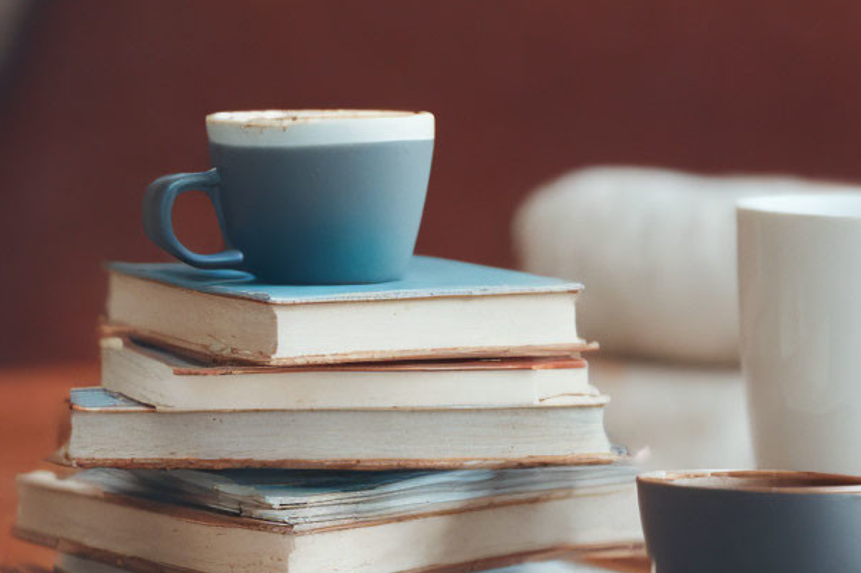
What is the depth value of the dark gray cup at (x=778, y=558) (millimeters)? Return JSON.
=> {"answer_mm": 788}
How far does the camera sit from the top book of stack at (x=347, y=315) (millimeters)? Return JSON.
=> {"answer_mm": 855}
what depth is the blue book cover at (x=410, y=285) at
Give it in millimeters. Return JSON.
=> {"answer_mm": 876}
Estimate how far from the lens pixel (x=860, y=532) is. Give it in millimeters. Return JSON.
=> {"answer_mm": 793}
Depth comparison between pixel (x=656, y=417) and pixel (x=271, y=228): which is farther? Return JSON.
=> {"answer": "pixel (x=656, y=417)"}
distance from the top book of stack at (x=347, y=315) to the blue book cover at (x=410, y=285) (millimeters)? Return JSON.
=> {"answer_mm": 33}
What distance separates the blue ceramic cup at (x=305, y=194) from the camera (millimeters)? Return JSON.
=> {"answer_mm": 872}
